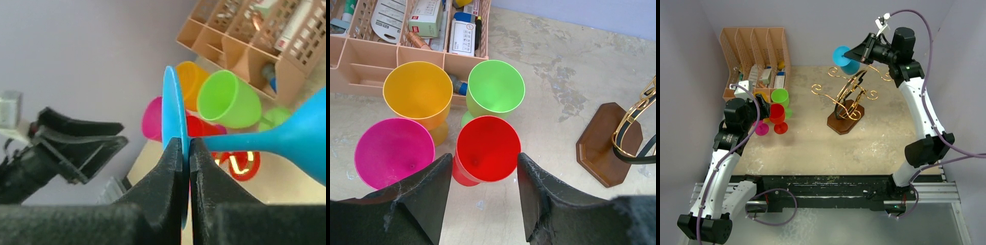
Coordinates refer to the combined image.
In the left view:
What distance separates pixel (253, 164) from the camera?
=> 24.5 in.
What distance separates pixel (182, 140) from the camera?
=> 5.3 in.
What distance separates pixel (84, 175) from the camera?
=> 19.2 in.
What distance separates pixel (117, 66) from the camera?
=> 32.9 in.
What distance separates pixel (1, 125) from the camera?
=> 17.5 in.
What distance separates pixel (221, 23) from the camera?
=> 29.2 in.
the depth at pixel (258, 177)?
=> 24.0 in.
